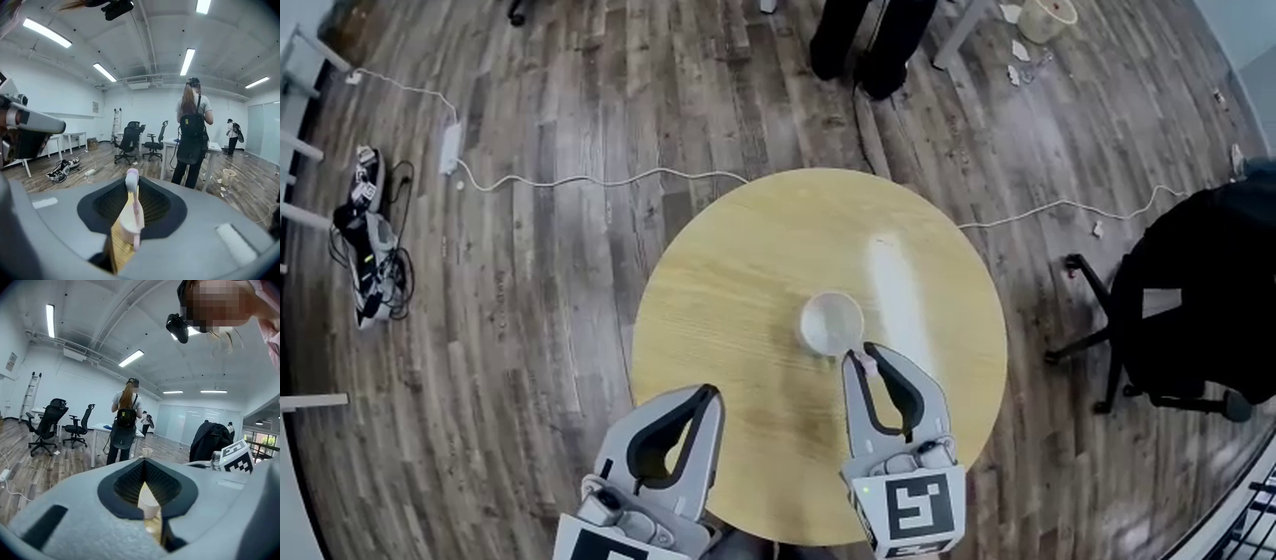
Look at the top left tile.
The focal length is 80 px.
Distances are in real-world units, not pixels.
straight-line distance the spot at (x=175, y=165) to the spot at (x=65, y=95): 4.34 metres
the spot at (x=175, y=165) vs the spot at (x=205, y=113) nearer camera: the spot at (x=205, y=113)
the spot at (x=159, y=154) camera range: 2.61 metres
